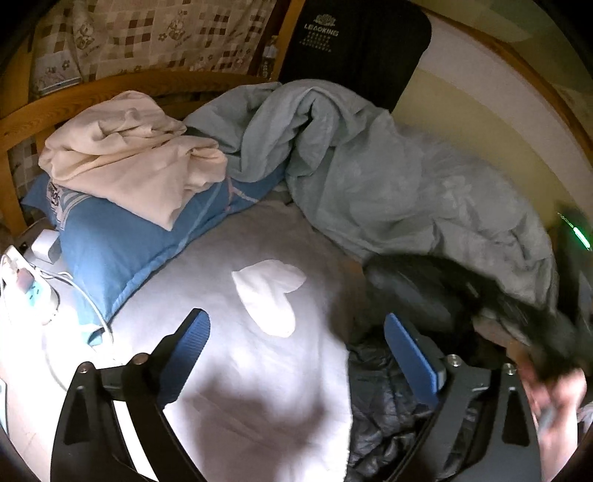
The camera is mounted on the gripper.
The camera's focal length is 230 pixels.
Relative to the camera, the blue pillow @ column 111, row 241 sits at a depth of 8.3 in.
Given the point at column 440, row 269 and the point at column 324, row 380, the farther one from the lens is the point at column 324, row 380.
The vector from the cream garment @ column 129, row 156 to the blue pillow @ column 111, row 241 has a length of 4.8 in.
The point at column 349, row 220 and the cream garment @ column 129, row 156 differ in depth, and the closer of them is the cream garment @ column 129, row 156.
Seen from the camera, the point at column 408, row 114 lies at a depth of 29.2 in.
